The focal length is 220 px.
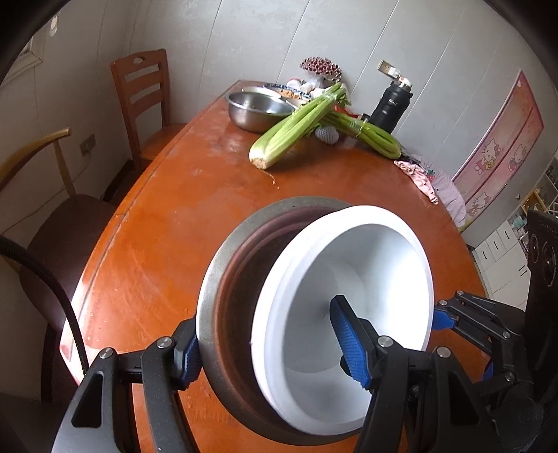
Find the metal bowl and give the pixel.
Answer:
[223, 258]

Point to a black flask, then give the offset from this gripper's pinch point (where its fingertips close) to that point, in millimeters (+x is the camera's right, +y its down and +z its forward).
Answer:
[390,104], offset (401, -526, 424)

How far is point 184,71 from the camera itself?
0.767 metres

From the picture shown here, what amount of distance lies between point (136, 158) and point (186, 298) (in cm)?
93.4

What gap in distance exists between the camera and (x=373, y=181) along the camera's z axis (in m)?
0.468

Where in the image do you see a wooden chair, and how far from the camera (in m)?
(143, 91), 0.679 m

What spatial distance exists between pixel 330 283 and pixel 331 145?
0.491 metres

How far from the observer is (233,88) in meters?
0.640

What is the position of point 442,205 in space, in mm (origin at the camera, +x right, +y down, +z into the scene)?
(587, -135, 586)

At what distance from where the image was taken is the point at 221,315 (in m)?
0.088

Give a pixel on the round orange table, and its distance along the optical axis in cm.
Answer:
[167, 215], 24.2 cm

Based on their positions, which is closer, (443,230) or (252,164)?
(252,164)

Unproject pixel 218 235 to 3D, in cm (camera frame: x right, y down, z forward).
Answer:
(-7.0, -1.0, 24.9)

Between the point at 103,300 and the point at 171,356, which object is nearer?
the point at 171,356

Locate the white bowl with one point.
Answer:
(366,265)

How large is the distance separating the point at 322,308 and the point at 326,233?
0.062 metres

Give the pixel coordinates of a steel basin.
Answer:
(256, 110)

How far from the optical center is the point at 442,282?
0.333 meters

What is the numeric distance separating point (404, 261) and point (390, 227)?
0.027 metres

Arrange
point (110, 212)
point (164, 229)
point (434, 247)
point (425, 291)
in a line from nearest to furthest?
point (425, 291) → point (164, 229) → point (434, 247) → point (110, 212)

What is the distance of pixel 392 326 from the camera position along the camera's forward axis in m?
0.115

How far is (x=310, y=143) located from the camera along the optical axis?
481 millimetres

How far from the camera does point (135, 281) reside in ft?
0.601
